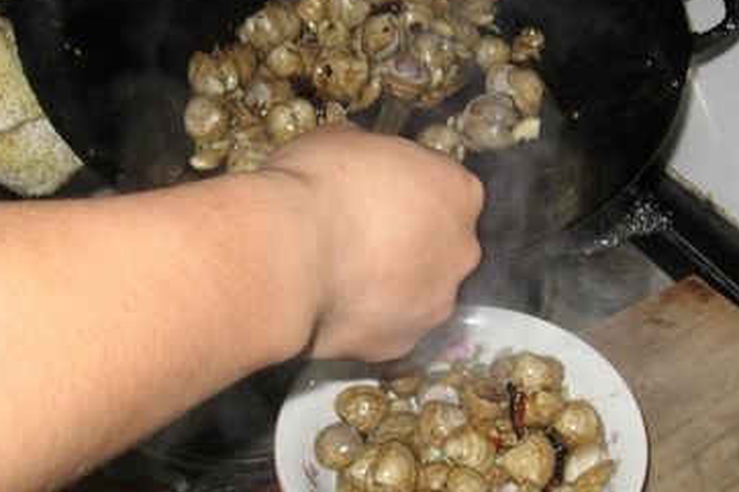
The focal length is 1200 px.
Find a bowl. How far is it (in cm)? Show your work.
Position in the image: (441, 354)
Edges: (278, 460), (642, 431)
Apparent span = sqrt((642 - 278)^2 + (460 - 431)^2) = 365 px
Physical span: about 21.2 cm
Depth = focal length * physical span / apparent span = 1200 * 21.2 / 365 = 69.7 cm
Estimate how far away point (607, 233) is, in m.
0.955
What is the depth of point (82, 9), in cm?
76.3
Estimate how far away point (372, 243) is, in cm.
52.5
